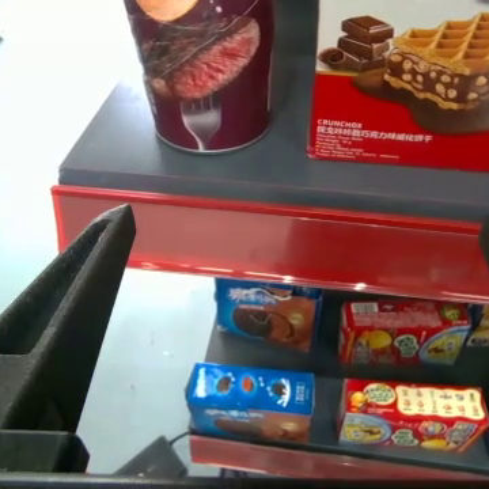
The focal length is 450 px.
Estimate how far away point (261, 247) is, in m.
0.222
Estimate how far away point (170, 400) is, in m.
1.021
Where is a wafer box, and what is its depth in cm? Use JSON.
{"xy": [436, 65], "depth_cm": 18.5}
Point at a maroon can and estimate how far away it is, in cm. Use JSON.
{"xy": [204, 38], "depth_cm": 19.3}
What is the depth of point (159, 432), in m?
0.978
